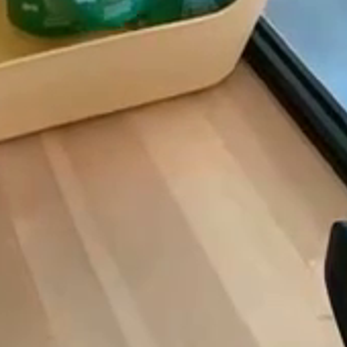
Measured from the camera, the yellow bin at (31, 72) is 0.347 m away.
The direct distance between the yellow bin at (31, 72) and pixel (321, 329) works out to 0.198 m.
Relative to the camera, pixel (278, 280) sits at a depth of 0.361 m.
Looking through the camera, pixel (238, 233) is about 0.377 m away.
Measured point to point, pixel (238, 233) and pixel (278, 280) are 0.034 m apart.
